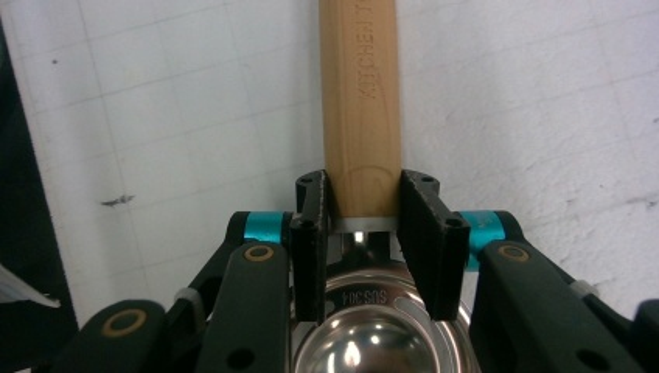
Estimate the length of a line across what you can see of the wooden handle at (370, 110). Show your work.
Real size ≈ 1.9 cm
Edges: (324, 112), (399, 109)
Size in the image = √((399 − 324)² + (112 − 109)²) = 75 px
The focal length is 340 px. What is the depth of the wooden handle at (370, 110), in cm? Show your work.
Distance = focal length × real size ÷ size in the image = 340 × 1.9 ÷ 75 = 8.6 cm
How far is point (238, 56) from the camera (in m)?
0.113
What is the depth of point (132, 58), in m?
0.113
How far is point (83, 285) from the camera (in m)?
0.111
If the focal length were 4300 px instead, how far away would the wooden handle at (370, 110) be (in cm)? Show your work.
Distance = focal length × real size ÷ size in the image = 4300 × 1.9 ÷ 75 = 108.9 cm
